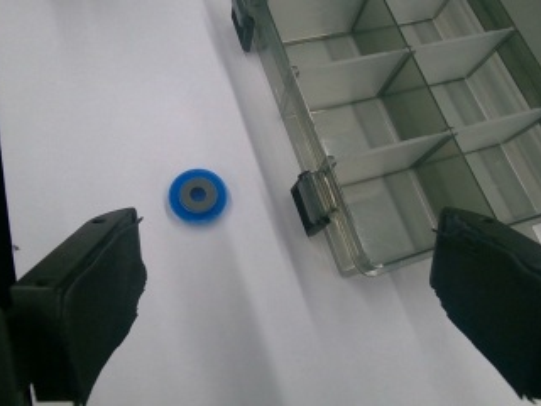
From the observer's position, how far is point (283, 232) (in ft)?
0.63

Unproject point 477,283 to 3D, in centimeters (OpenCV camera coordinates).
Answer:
(4.4, 1.7, 8.0)

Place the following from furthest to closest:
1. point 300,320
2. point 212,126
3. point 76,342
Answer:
point 212,126 → point 300,320 → point 76,342

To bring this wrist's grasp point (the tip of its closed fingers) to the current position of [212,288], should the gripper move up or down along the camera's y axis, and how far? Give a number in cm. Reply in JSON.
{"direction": "down", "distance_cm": 3.5}

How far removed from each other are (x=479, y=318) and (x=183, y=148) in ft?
0.52

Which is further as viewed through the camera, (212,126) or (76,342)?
(212,126)

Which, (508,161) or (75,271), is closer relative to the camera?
(75,271)

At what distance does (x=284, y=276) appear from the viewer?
18.5 cm

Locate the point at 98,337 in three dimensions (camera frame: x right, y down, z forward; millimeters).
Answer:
(-33, 26, 70)

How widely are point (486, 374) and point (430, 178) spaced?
0.332ft

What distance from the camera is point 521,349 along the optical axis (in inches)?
2.73

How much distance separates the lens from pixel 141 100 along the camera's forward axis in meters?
0.20

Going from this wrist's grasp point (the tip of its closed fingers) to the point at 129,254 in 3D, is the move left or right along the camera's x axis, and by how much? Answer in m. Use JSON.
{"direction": "left", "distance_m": 0.036}

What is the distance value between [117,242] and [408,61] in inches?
6.82

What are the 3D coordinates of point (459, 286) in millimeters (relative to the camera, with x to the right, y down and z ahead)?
(43, 19, 86)

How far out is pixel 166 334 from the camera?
16.8cm

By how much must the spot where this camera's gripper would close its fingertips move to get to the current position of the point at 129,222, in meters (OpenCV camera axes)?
(-0.037, -0.002, -0.028)

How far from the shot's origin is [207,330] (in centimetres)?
17.1

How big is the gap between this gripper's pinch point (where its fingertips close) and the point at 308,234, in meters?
0.08

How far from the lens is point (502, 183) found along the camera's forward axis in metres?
0.22

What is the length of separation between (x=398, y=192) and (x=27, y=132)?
0.20 metres

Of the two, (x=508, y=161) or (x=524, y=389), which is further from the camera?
(x=508, y=161)

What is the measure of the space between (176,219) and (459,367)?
0.16 metres

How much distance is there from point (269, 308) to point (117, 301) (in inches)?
4.34

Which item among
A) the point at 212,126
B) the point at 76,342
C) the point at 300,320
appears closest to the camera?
the point at 76,342

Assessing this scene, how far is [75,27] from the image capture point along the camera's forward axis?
212 millimetres

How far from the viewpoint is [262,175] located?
0.20 meters
